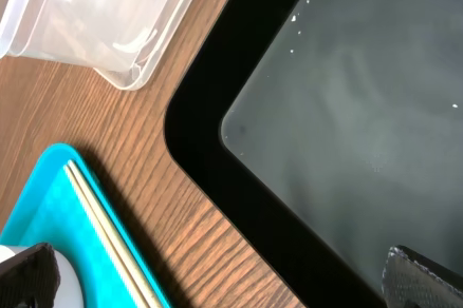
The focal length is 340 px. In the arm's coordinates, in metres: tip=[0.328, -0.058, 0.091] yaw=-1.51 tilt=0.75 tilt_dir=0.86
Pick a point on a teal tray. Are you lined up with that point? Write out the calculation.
Teal tray: pixel (49, 218)
Spot straight below the gripper: (328, 215)
Offset right in the picture ≈ -0.271 m
Offset up in the picture ≈ -0.030 m
Picture right, in the arm's axes = (cos(yaw), sin(yaw)) = (cos(-1.51), sin(-1.51)) = (0.061, -0.998)
Picture up, in the arm's axes = (-sin(yaw), cos(yaw)) = (0.998, 0.061)
Move = offset right × picture right + offset up × picture up = -0.271 × (0.061, -0.998) + (-0.030) × (0.998, 0.061) = (-0.046, 0.269) m
Target = tip + move = (0.328, -0.058) + (-0.046, 0.269) = (0.282, 0.211) m
Distance to move = √((-0.046)² + 0.269²) = 0.273 m
Lined up (within 0.02 m)? 0.273 ≥ 0.02, so no
